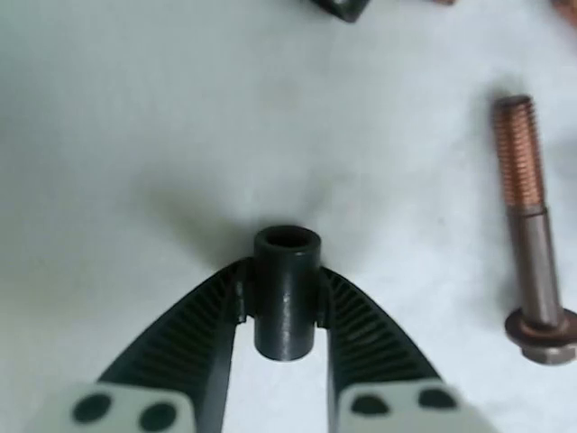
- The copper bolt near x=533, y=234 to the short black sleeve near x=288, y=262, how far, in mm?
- 69 mm
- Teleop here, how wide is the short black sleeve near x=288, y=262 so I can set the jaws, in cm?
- 1.9 cm
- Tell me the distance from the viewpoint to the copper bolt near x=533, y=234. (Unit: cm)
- 11.4 cm
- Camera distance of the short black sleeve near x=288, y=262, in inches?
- 4.4 in
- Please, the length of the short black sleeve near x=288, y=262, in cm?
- 4.1 cm
